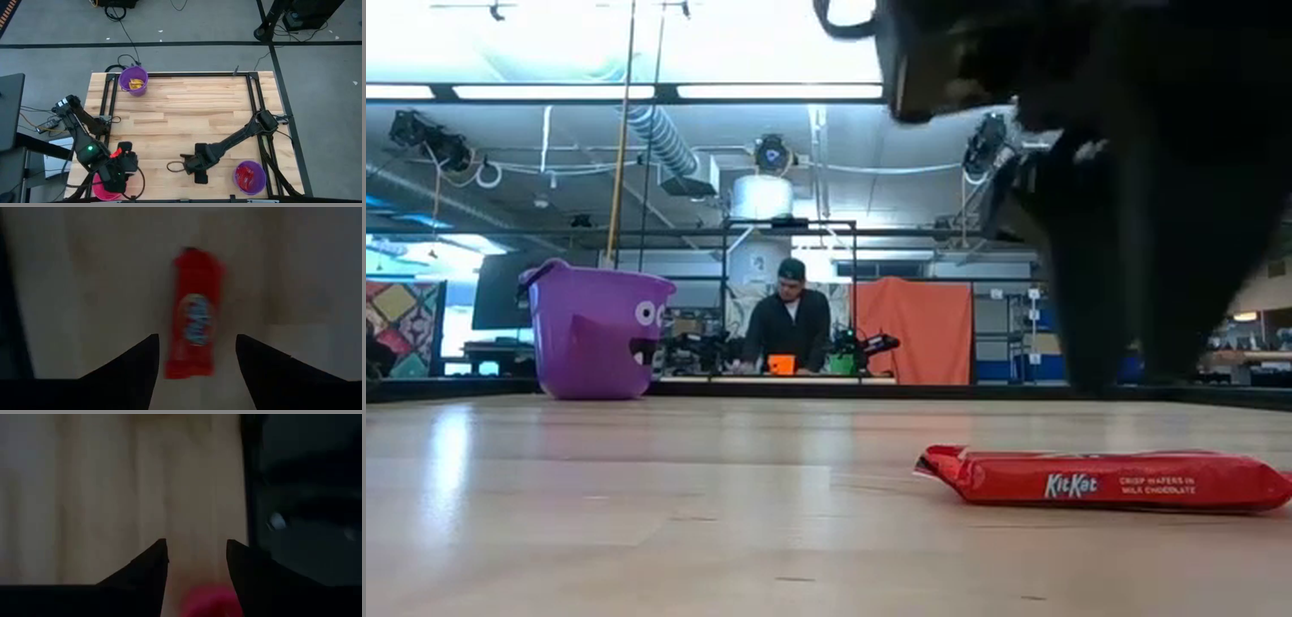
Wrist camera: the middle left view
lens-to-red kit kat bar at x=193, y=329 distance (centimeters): 13
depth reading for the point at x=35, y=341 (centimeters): 16
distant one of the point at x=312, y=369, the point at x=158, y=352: point at x=158, y=352
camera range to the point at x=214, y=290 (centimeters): 12
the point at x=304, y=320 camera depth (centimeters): 13
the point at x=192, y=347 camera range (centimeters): 13
